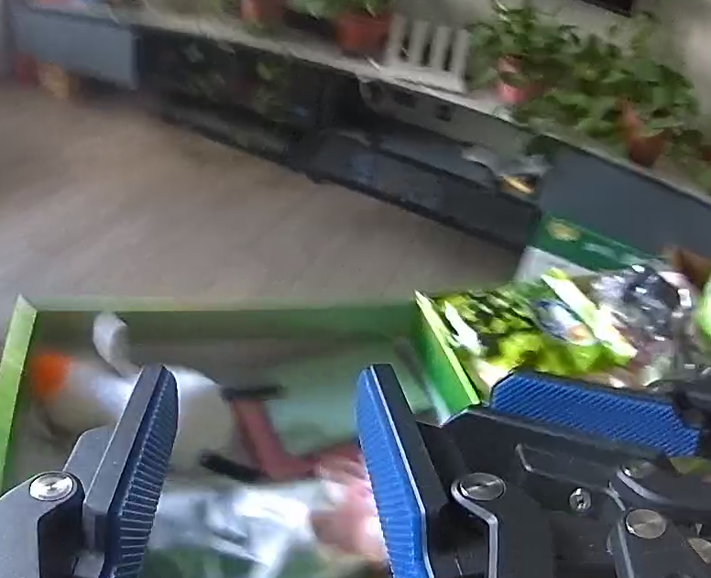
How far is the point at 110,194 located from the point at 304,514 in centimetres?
145.9

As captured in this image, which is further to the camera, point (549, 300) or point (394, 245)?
point (394, 245)

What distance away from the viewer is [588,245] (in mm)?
1261

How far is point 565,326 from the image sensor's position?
0.38m

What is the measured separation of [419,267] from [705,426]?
1.37 m

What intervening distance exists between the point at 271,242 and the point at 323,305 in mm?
1100

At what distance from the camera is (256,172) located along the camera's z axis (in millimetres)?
1709

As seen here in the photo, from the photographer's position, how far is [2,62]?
1.99m

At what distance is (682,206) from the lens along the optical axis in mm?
1295

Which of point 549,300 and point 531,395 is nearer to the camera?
point 531,395

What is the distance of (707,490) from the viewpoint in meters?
0.08

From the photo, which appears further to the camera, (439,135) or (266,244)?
(439,135)

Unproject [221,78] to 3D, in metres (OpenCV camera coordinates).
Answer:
(-0.416, -0.668, 1.663)

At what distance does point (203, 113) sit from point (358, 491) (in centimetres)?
169.2

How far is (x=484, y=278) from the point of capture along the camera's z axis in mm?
1502

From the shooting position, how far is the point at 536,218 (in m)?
1.46

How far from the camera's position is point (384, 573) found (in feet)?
0.86

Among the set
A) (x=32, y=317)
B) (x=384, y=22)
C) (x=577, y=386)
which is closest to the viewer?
(x=577, y=386)

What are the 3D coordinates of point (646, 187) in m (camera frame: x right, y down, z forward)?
(0.765, -0.241, 1.312)

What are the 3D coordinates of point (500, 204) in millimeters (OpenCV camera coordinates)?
(404, -224, 1508)

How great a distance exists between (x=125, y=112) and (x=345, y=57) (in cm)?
94.2

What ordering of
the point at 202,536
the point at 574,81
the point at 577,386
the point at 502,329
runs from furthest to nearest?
the point at 574,81 → the point at 502,329 → the point at 202,536 → the point at 577,386

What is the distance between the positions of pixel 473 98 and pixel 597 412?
1.46 meters
